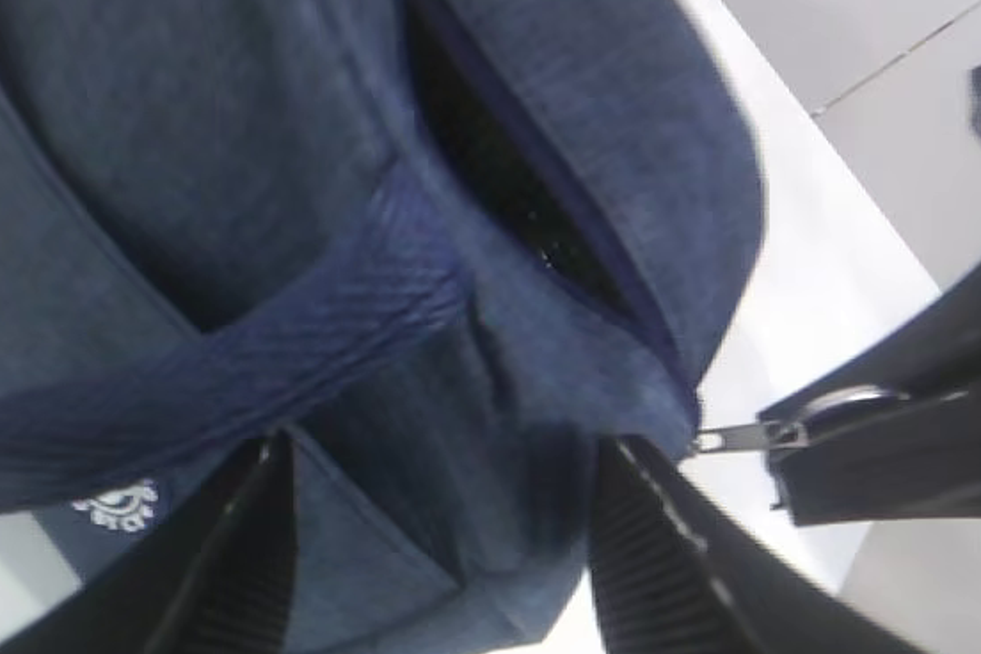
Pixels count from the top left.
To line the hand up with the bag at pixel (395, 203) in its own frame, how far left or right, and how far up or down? 0.7 centimeters to the left and 3.7 centimeters up
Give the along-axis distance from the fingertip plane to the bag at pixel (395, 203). 1.8 centimeters
